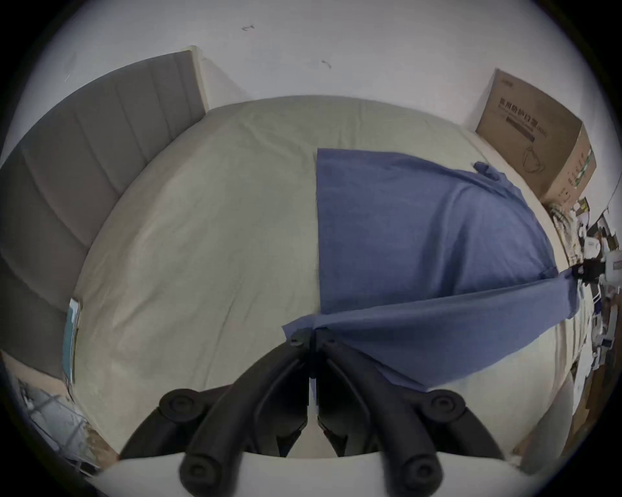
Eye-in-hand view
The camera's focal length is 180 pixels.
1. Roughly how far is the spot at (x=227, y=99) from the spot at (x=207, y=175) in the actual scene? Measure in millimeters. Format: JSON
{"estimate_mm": 721}
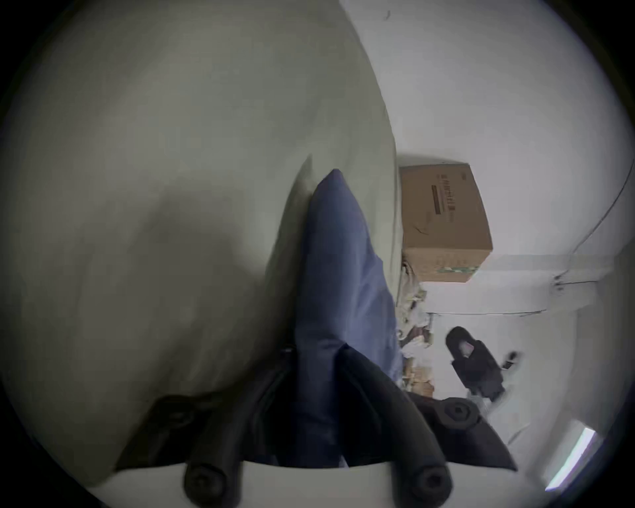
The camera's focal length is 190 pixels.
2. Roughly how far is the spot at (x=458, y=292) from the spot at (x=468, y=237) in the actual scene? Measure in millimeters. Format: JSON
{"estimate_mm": 2219}
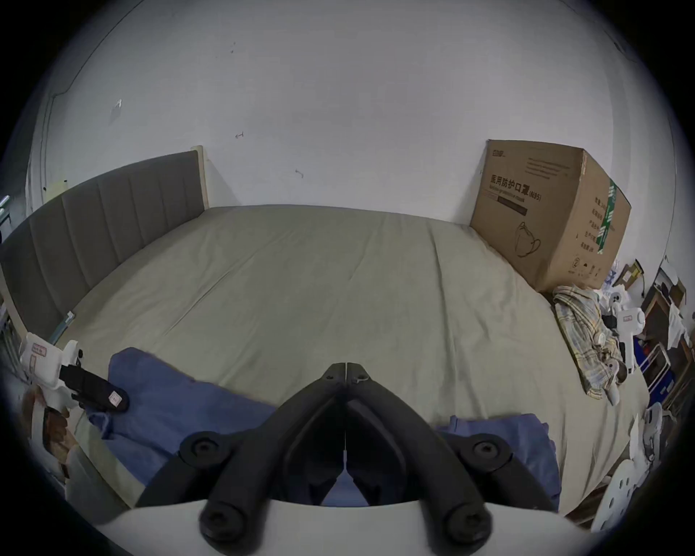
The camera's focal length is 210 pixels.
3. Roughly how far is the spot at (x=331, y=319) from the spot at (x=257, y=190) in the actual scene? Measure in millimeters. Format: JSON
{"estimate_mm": 928}
